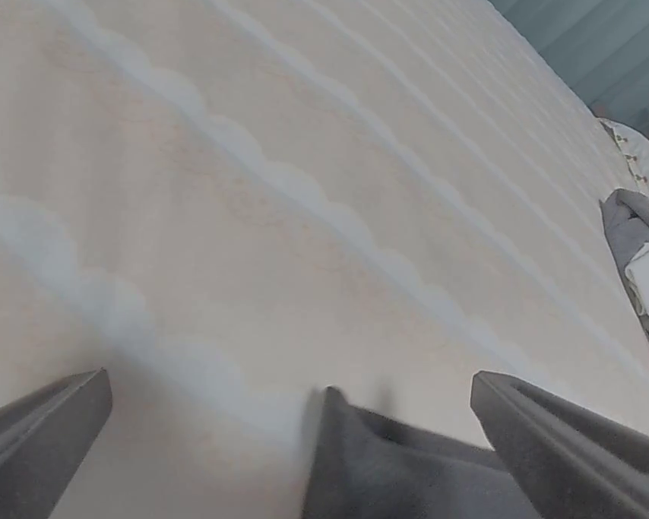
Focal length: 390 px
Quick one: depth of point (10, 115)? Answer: 3.5 inches or so.
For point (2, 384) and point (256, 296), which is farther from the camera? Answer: It's point (256, 296).
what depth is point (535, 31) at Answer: Roughly 46.6 inches.
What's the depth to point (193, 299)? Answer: It's about 4.2 inches away.
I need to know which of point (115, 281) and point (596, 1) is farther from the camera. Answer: I'd go with point (596, 1).
